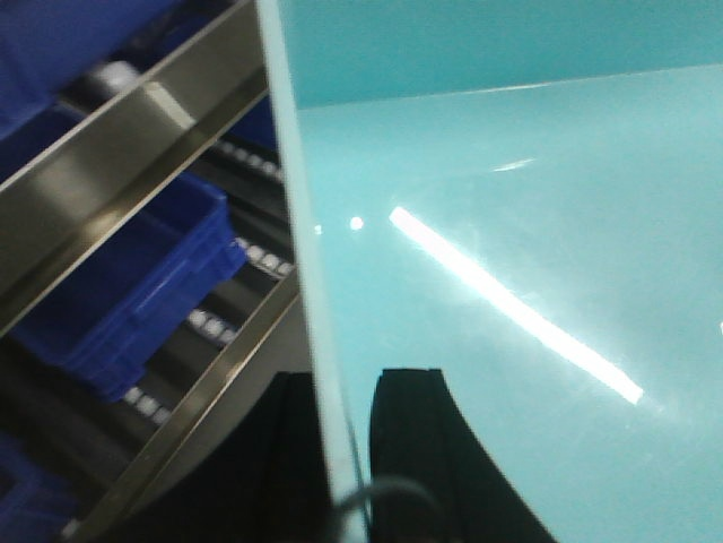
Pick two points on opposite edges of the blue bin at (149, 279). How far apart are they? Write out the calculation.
Physical size ≈ 30.8 cm
Edge pixels: (62, 367), (225, 204)
Size in the image = √((225 − 62)² + (367 − 204)²) = 231 px
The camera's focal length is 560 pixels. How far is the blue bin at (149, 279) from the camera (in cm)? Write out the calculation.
Depth = focal length × physical size / size in the image = 560 × 30.8 / 231 = 74.7 cm
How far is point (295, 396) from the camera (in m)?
0.099
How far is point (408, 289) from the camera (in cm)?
20.5
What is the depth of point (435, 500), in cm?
7.2
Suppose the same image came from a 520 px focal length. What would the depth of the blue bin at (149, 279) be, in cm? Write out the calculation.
Depth = focal length × physical size / size in the image = 520 × 30.8 / 231 = 69.3 cm
